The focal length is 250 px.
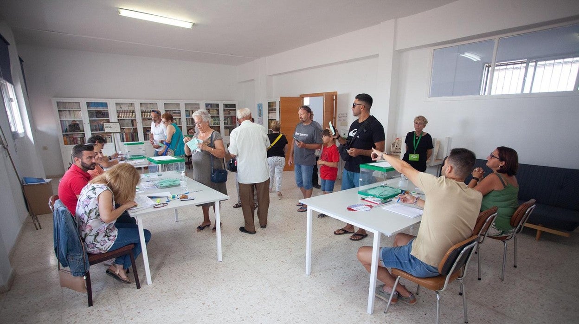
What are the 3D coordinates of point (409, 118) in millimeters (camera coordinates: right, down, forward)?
(2254, -824, 4684)

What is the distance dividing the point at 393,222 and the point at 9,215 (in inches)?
172

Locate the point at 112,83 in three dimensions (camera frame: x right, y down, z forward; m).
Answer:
(-4.99, -2.22, 7.04)

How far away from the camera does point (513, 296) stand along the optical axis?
2.17m

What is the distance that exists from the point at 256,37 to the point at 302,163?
129 inches

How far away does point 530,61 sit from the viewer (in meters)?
3.46

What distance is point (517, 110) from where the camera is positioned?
3.55 m

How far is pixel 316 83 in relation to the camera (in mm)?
6516

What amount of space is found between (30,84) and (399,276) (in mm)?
8755

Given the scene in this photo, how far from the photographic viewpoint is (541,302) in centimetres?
210

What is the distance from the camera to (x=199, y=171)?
314cm

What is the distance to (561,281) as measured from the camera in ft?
7.77

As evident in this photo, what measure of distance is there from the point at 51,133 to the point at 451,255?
875 centimetres

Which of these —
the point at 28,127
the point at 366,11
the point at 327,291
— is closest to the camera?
the point at 327,291

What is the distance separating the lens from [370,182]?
293 cm

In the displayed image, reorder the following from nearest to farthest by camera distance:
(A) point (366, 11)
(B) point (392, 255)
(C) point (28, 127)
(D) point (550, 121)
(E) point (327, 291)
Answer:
1. (B) point (392, 255)
2. (E) point (327, 291)
3. (D) point (550, 121)
4. (A) point (366, 11)
5. (C) point (28, 127)

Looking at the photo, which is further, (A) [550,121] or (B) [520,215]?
(A) [550,121]

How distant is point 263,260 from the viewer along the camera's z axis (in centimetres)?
272

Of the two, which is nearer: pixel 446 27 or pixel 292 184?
pixel 446 27

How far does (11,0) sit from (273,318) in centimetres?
546

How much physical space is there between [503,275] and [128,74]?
9.02 m

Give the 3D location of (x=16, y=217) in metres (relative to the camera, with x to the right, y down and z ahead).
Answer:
(-3.67, 0.75, 3.36)

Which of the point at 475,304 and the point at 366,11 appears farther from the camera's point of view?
the point at 366,11
